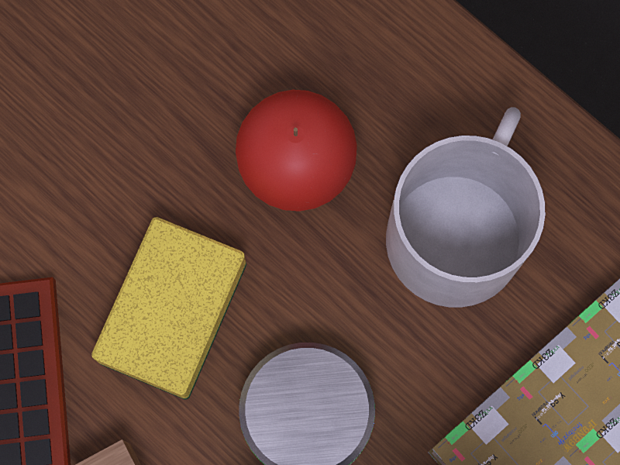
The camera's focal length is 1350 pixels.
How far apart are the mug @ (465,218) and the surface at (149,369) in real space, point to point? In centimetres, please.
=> 23.1
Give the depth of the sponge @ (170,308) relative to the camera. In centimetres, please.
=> 85.2
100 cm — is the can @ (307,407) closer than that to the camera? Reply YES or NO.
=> YES
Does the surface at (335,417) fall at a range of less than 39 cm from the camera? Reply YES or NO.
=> NO
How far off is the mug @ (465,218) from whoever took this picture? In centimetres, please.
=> 89.5
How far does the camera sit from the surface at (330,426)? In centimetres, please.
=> 83.3
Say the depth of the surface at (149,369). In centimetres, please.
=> 84.4
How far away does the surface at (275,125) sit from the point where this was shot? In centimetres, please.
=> 83.9
